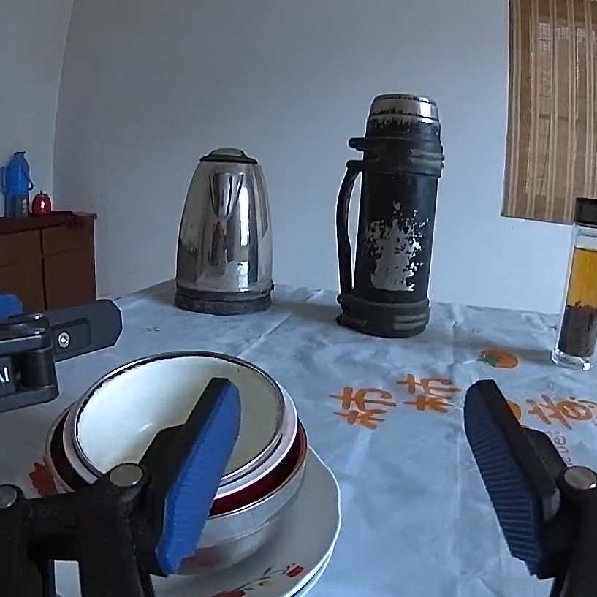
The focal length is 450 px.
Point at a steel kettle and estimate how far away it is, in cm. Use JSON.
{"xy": [225, 230], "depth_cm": 65.5}
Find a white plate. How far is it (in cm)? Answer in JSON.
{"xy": [233, 596], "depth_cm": 14.8}
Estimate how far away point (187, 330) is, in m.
0.57
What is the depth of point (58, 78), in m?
2.25
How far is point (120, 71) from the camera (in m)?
2.13
